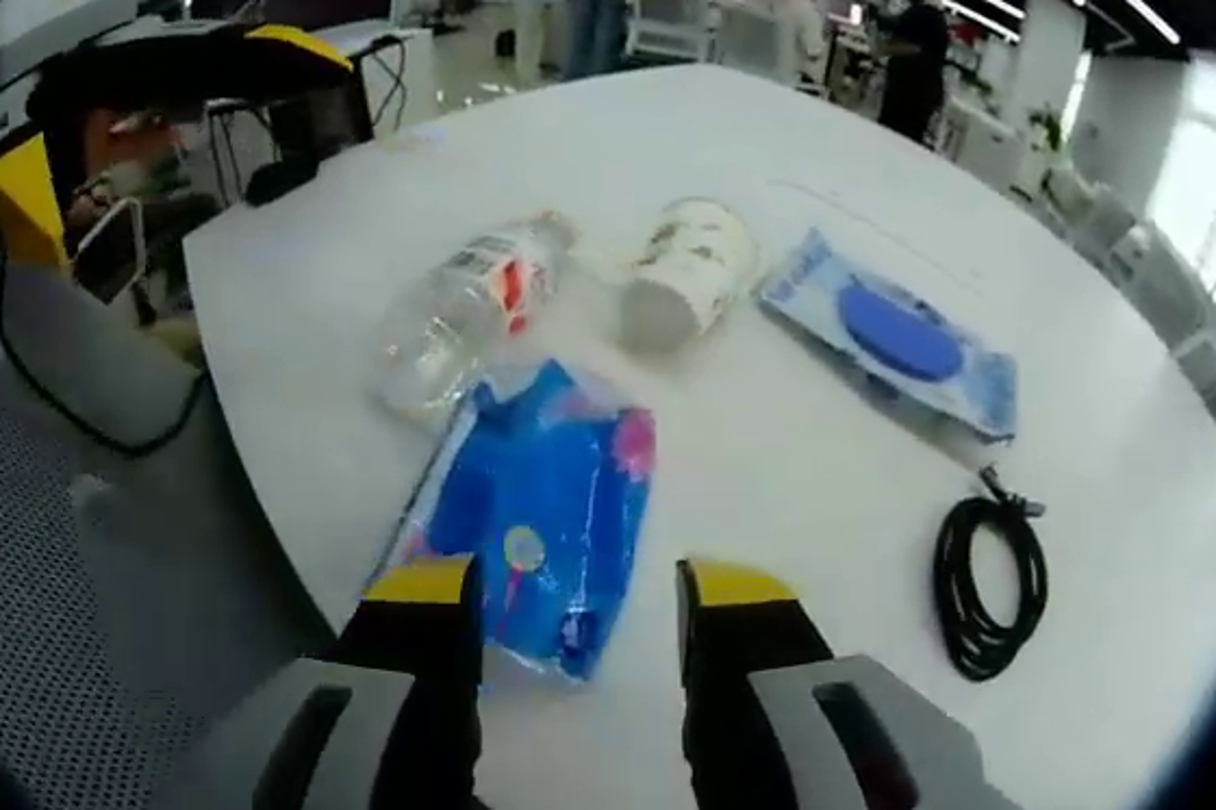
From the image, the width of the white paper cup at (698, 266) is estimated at 0.057 meters.
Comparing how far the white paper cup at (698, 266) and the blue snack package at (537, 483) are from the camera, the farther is the white paper cup.
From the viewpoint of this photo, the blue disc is 0.261 meters away.
